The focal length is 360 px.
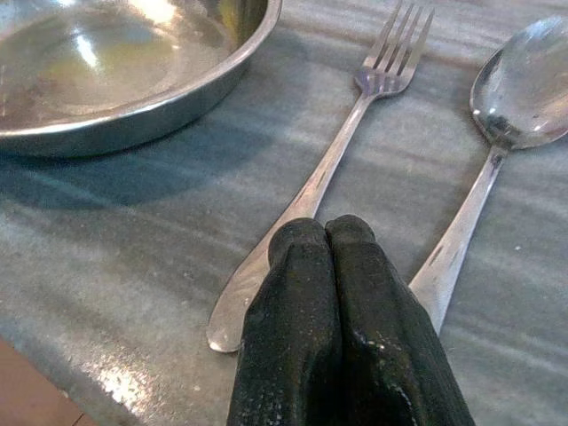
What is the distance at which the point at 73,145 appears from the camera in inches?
4.18

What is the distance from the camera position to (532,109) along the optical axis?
0.135m

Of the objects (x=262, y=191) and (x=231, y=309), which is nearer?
(x=231, y=309)

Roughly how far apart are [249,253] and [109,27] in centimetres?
13.5

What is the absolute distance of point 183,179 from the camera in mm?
121

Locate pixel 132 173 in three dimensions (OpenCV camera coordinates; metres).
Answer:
(-0.051, -0.011, 0.123)

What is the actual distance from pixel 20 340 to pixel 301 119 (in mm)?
111

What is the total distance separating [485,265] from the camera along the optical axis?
0.106m

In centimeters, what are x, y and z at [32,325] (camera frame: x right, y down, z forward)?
(-6.6, 3.1, 9.5)

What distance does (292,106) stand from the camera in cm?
14.2

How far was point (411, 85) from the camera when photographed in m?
0.152

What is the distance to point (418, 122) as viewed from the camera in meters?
0.139

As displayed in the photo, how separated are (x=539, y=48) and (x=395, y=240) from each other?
0.320ft

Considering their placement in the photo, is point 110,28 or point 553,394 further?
point 110,28

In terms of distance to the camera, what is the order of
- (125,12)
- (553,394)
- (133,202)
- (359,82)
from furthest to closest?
1. (125,12)
2. (359,82)
3. (133,202)
4. (553,394)

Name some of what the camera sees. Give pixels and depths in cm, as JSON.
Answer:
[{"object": "fork handle", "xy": [305, 200], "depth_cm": 11.6}, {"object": "spoon handle", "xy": [461, 240], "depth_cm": 10.9}]

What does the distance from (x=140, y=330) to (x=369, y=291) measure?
0.206 ft

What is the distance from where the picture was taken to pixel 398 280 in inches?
2.88
